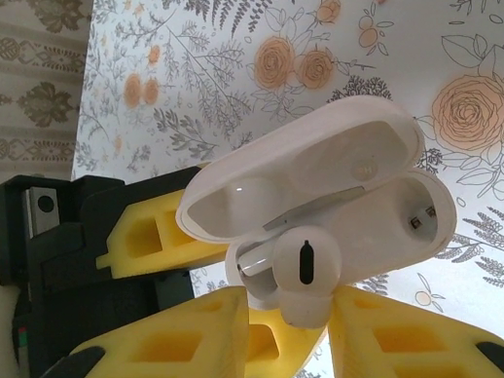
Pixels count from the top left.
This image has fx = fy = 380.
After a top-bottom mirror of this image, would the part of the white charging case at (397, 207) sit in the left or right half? right
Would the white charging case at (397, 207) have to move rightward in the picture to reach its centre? no
